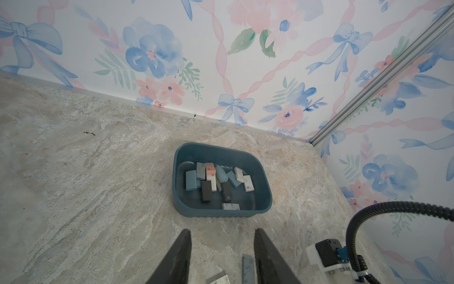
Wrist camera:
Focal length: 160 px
(1) What's the horizontal offset of the storage box at 220,213 from the tool tip in this view?
Solution: Left 6mm.
(2) How far is it, along the gripper's heading, from the fingertips to the storage box at 220,213?
1. 1257mm 2. 163mm 3. 636mm 4. 322mm
Solution: 2
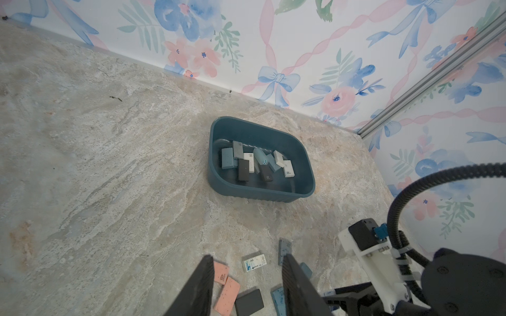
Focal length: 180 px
(3) What's the horizontal offset of the storage box at 246,191 from the tool tip in this view?
Solution: Left 6mm.
(4) How far is it, along the gripper's heading, from the fingertips to the storage box at 246,191?
1. 206mm 2. 135mm
Solution: 1
